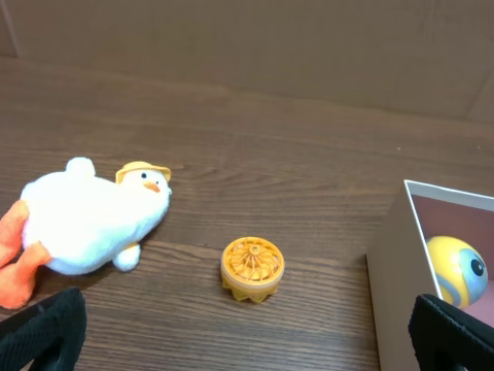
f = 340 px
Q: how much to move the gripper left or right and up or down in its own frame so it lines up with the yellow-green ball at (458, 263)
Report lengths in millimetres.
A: Right: 160 mm, then down: 92 mm.
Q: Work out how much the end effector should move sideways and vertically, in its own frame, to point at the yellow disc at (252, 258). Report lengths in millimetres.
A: Right: 2 mm, then down: 102 mm.
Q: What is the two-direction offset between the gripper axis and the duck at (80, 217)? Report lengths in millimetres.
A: Left: 120 mm, then down: 52 mm.
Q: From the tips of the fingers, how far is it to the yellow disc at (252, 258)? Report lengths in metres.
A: 0.182 m.
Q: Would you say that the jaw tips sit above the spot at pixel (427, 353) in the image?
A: Yes.
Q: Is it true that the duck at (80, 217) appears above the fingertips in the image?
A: Yes.
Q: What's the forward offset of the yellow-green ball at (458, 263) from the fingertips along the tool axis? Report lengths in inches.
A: 5.2 in.
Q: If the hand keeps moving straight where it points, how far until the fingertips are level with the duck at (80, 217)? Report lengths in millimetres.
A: 131 mm.
